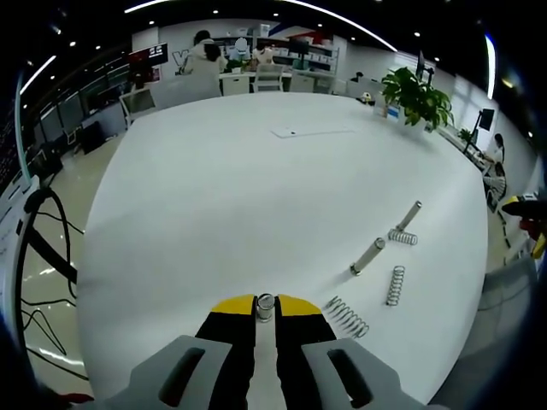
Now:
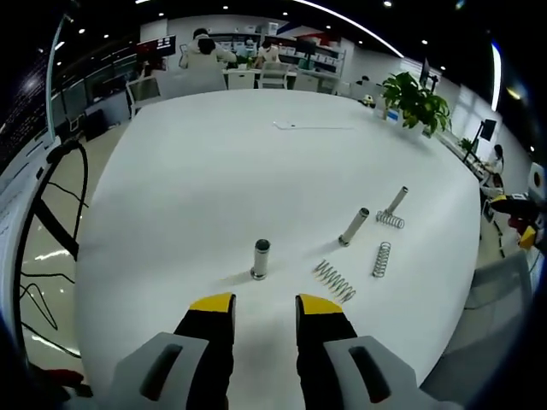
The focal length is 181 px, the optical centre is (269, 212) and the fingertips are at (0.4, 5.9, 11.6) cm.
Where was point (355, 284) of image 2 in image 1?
[367, 318]
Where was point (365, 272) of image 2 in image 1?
[378, 301]
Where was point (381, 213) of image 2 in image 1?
[394, 230]
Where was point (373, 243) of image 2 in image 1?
[386, 266]
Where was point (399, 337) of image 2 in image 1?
[410, 363]
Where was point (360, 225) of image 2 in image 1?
[374, 256]
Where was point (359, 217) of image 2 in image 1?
[374, 248]
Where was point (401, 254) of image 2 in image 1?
[414, 275]
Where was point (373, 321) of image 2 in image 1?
[386, 351]
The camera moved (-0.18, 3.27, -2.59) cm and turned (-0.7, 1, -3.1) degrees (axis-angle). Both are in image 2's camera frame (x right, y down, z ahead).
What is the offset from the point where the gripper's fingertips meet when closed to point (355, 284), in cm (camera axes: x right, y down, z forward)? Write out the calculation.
In image 1: (367, 318)
Lens distortion: too large to triangulate
Depth ~ 17.5 cm
Right of the camera ~ 9.6 cm
Down from the camera ~ 8.1 cm
From the fingertips = (right, down, depth) - fingertips = (9.6, 8.1, 17.5) - (0.4, 5.9, 11.6) = (9.2, 2.2, 5.9) cm
Between the fingers? no
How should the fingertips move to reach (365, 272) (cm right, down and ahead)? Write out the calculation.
In image 1: (378, 301)
Lens distortion: too large to triangulate
Depth ~ 18.6 cm
Right of the camera ~ 11.5 cm
Down from the camera ~ 7.1 cm
From the fingertips = (right, down, depth) - fingertips = (11.5, 7.1, 18.6) - (0.4, 5.9, 11.6) = (11.1, 1.2, 7.0) cm
Between the fingers? no
